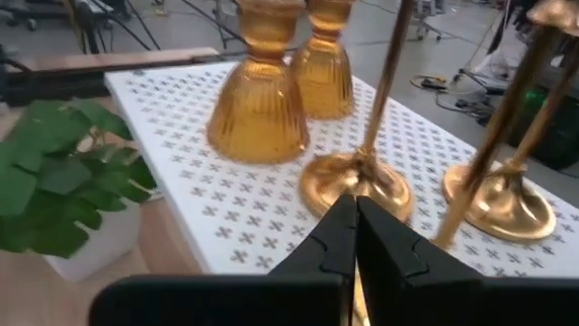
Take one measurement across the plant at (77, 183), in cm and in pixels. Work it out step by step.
Physical size: about 10.3 cm
Edge pixels: (77, 100), (77, 249)
Size in the image = 249 - 100 = 149 px
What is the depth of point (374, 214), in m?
0.087
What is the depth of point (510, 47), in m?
3.103
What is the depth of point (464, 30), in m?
4.732
